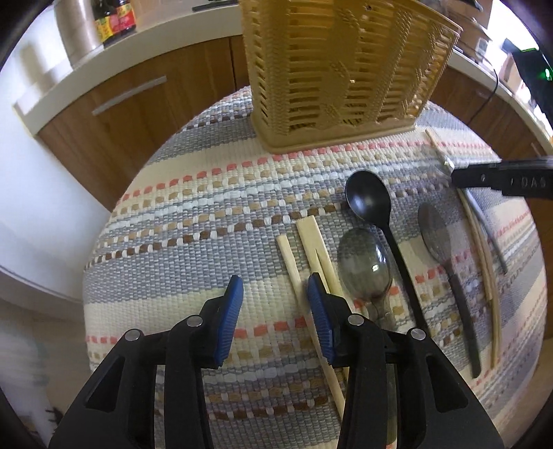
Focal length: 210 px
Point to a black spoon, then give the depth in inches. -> (368, 199), 5 inches
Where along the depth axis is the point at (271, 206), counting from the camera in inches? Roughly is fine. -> 6 inches
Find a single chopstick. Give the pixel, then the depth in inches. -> (291, 266), 5 inches
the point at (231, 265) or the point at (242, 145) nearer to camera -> The point at (231, 265)
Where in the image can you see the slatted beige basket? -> (342, 69)
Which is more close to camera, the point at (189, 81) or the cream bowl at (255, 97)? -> This image doesn't seem to have a cream bowl in it.
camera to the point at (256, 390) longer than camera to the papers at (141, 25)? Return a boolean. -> I can't spot any papers.
